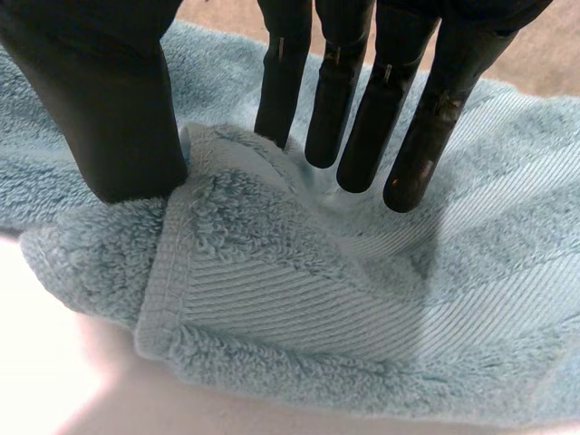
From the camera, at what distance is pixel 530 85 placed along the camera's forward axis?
1.736 ft

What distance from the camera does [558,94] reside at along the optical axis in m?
0.52

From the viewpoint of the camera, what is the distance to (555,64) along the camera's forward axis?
1.675ft
